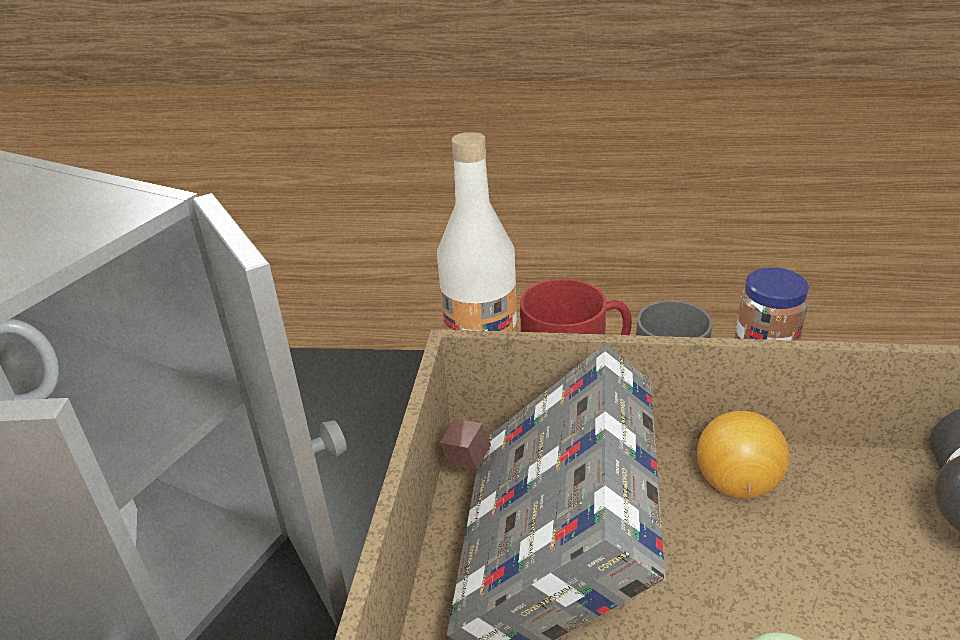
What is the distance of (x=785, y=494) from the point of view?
2.403 ft

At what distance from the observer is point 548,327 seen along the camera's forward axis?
0.80 m

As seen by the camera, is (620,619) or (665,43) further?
(665,43)

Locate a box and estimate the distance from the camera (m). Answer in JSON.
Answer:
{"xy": [563, 509], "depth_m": 0.565}

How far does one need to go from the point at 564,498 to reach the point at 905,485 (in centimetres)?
37.1

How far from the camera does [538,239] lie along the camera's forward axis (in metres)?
2.70

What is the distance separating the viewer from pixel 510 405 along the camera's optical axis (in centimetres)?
80.6

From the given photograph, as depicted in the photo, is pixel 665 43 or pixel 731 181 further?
pixel 665 43

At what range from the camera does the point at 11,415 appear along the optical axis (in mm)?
351

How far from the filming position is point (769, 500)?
2.386 feet

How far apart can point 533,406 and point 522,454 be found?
0.186 feet

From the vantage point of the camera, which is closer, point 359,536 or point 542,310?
point 359,536

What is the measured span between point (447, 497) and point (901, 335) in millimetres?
1831

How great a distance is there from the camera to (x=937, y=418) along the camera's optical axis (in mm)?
746

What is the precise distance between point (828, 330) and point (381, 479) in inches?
69.49

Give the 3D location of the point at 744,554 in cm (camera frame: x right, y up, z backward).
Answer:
(22.8, -20.2, -67.9)

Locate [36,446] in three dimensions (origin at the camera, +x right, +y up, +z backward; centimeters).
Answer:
(-20.1, -5.7, -35.9)

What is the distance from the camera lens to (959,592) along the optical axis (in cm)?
63.8
